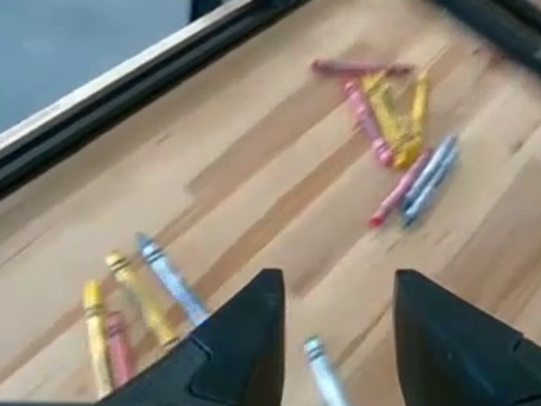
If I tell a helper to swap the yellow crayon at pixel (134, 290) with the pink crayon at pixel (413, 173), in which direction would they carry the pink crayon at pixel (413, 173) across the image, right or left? left
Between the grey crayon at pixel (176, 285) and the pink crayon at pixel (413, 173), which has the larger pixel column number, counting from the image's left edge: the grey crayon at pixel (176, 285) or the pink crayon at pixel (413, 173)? the pink crayon
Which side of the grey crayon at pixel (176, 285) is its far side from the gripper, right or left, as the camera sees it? left
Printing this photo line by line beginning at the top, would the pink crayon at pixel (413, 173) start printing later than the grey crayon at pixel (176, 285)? no
